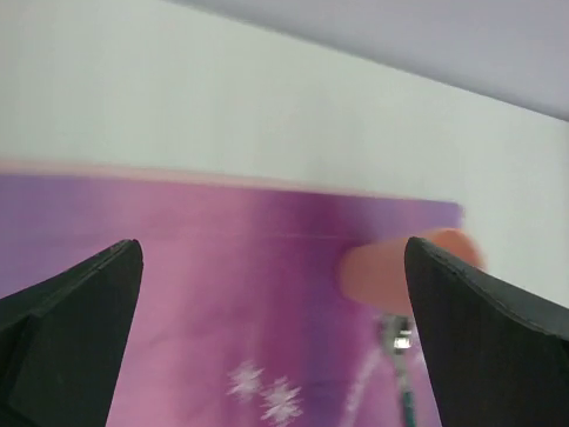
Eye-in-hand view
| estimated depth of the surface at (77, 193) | 38.2 cm |
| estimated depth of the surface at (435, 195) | 57.7 cm |
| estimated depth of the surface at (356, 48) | 54.0 cm |
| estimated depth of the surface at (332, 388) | 47.7 cm |
